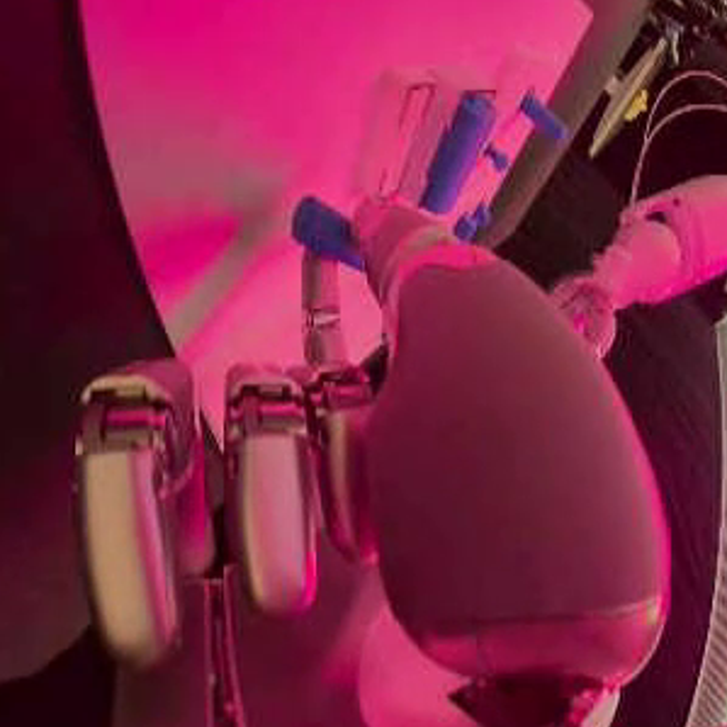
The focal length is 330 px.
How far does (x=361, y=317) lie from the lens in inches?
12.20

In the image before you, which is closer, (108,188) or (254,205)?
(108,188)

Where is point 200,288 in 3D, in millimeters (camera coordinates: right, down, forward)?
(-70, -25, 128)

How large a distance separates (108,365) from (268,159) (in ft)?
0.32

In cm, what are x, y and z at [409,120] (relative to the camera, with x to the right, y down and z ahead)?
(2.0, -8.8, 13.0)

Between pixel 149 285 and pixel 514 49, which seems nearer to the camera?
pixel 149 285

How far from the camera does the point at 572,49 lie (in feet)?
0.71

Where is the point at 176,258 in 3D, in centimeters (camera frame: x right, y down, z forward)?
(-7.1, -3.0, 10.9)

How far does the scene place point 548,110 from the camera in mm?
204

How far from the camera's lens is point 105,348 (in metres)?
0.11

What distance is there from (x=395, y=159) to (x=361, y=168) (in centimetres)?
1.8

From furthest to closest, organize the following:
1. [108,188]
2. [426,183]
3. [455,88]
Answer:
1. [426,183]
2. [455,88]
3. [108,188]

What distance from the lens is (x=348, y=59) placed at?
0.330 ft

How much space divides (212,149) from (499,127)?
0.22 metres

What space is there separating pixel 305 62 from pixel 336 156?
0.152 ft

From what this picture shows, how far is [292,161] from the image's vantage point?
0.392ft

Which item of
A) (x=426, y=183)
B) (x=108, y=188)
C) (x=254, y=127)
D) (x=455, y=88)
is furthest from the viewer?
(x=426, y=183)

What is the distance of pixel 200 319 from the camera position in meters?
0.14

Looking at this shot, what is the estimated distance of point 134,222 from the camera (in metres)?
0.09

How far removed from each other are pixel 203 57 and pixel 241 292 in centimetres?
9.4

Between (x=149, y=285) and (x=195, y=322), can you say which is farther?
(x=195, y=322)

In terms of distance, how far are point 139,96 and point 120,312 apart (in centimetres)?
6.7

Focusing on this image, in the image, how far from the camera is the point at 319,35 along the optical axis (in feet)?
0.28
